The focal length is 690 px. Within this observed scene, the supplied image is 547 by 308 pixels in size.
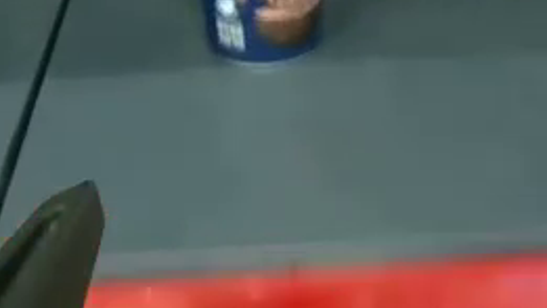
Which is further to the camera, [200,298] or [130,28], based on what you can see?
[130,28]

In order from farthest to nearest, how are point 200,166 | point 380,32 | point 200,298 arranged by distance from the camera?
1. point 380,32
2. point 200,166
3. point 200,298

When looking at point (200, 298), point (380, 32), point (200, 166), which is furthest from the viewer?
point (380, 32)

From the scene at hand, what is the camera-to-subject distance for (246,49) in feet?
1.245

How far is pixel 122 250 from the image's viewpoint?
283 mm

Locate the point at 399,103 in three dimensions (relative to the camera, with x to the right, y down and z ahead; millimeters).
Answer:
(64, -25, 352)

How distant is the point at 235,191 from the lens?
0.308 meters

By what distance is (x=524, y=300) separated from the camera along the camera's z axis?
27.3cm

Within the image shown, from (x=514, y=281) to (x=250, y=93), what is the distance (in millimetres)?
167

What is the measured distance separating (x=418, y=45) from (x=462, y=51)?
2.5cm

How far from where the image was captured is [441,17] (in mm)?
414

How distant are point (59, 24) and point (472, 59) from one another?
9.59 inches

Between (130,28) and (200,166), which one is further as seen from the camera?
(130,28)

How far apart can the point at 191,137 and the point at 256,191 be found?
0.169 feet

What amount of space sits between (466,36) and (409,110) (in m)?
0.080

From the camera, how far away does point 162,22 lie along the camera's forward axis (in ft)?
1.397

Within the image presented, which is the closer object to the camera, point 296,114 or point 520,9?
point 296,114

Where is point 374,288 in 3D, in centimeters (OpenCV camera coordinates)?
(4.1, 5.4, 27.2)

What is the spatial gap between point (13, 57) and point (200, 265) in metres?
0.197

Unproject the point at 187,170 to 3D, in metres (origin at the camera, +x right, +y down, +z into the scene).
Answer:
(-0.039, 0.009, 0.321)

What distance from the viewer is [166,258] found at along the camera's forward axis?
27.9 centimetres

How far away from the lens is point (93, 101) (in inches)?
14.45

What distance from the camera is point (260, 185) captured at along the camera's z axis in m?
0.310
